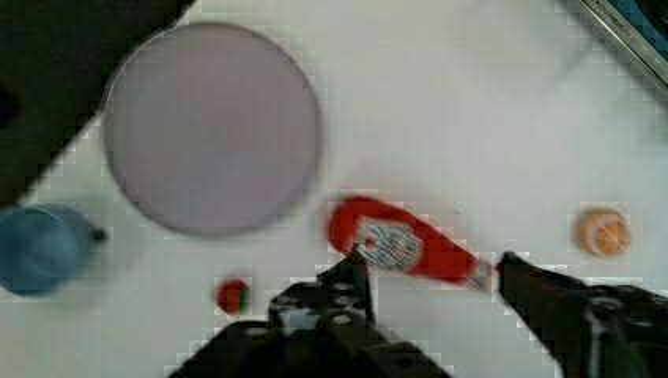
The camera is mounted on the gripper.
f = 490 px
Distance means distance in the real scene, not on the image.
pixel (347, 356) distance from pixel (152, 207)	511 mm.
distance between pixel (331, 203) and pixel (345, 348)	474 mm.
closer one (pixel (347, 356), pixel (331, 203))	Pixel (347, 356).
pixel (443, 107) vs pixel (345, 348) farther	Pixel (443, 107).
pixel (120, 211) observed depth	553 mm.
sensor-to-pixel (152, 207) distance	554 mm.
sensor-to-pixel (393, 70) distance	578 mm.
